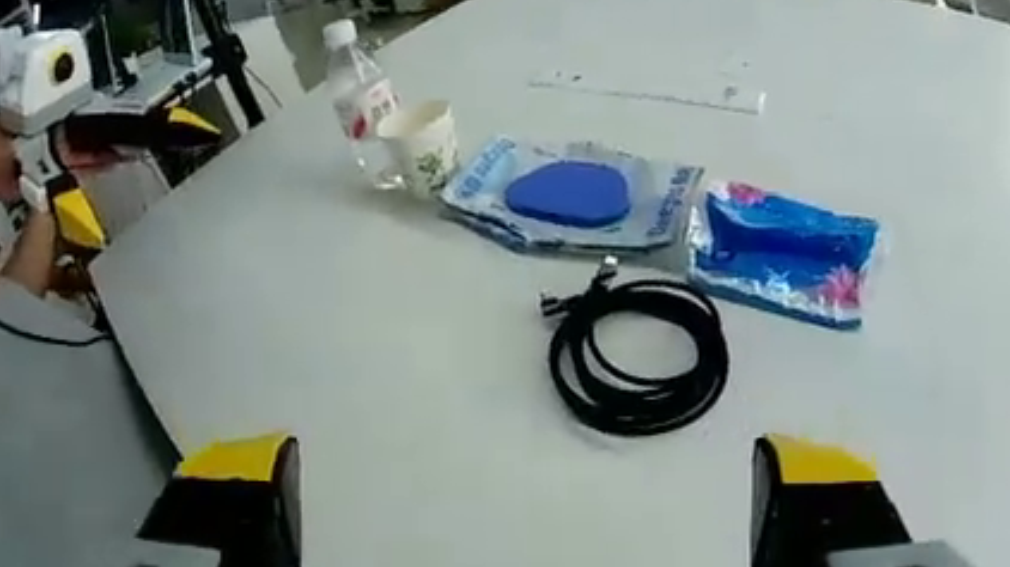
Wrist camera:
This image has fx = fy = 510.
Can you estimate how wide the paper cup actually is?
The paper cup: about 0.058 m.
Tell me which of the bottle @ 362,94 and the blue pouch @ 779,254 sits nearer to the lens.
The blue pouch is closer to the camera.
